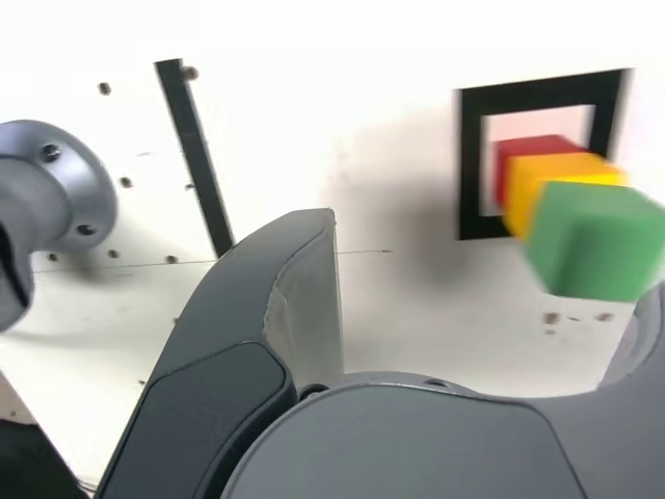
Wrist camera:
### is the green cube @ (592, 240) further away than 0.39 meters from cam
No.

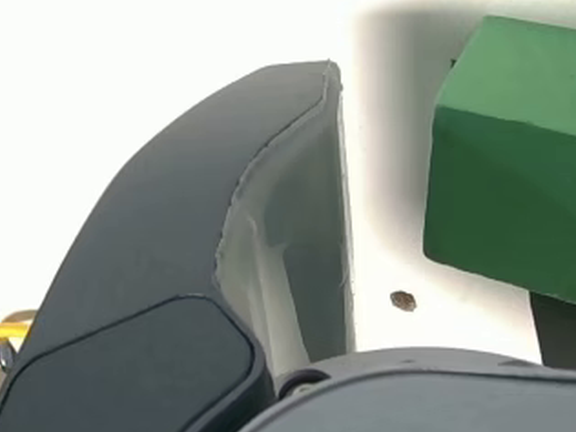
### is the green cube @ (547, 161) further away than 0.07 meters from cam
Yes.

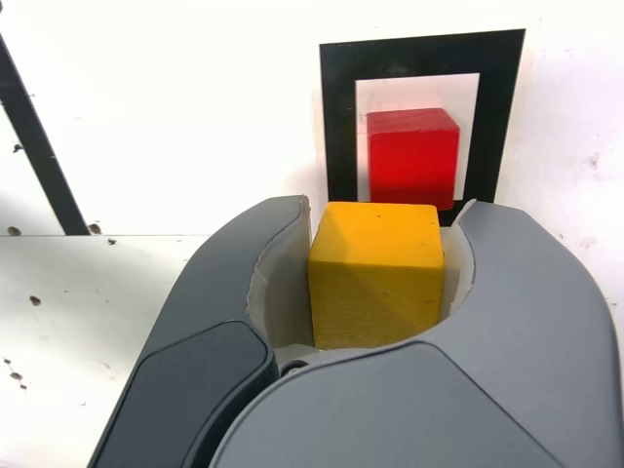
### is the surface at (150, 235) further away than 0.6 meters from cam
No.

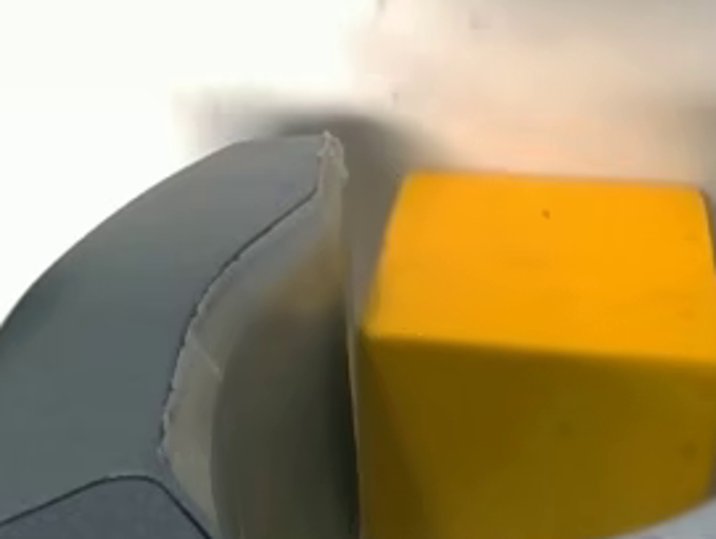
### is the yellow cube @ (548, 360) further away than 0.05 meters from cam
Yes.

